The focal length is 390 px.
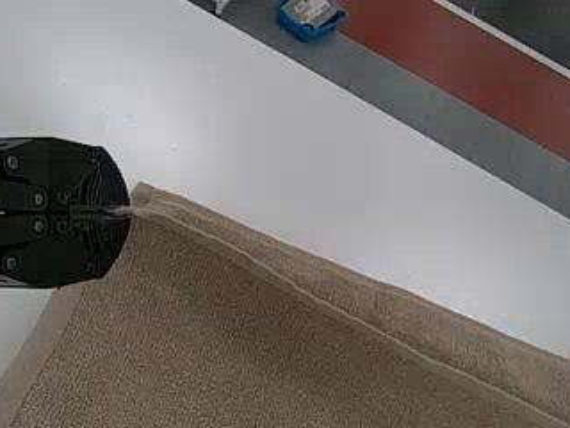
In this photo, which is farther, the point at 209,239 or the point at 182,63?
the point at 182,63

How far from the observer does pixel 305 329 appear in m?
0.264

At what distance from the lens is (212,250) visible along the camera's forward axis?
0.263 m

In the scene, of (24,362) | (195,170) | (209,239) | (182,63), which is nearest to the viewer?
(24,362)

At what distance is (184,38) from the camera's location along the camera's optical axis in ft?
1.270

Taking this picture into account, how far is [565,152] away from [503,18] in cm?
119.5

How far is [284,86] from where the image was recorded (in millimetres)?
399

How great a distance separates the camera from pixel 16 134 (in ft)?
0.903

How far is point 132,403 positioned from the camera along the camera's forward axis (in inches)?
8.55

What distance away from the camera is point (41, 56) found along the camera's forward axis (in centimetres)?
31.8

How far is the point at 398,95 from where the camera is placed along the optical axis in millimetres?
1867

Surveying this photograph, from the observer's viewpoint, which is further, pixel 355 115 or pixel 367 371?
pixel 355 115

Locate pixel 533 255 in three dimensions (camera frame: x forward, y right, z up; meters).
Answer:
(0.394, 0.243, -0.041)

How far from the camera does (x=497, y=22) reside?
8.726 ft

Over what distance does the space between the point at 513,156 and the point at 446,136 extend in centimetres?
37.8

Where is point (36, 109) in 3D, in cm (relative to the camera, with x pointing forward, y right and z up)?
(29.1, -19.8, 8.3)

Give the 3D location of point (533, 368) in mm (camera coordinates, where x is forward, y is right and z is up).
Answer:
(319, 197, -123)

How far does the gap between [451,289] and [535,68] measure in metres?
2.731

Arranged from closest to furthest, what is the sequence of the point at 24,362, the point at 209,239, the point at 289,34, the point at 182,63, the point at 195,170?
the point at 24,362 < the point at 209,239 < the point at 195,170 < the point at 182,63 < the point at 289,34

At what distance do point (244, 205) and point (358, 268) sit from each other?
106 millimetres

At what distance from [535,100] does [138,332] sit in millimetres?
2633

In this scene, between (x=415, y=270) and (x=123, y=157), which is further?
(x=415, y=270)

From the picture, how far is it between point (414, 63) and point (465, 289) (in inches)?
78.09
